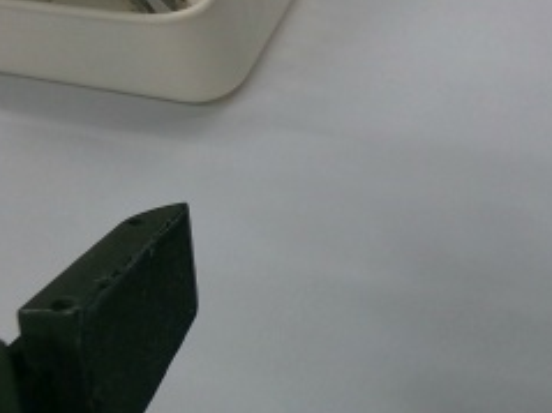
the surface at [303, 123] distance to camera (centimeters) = 20.8
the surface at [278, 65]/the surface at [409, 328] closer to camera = surface at [409, 328]
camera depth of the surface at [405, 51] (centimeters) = 22.6
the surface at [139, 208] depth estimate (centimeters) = 19.4
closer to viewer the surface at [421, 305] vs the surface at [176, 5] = surface at [421, 305]
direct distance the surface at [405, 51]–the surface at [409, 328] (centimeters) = 13.5
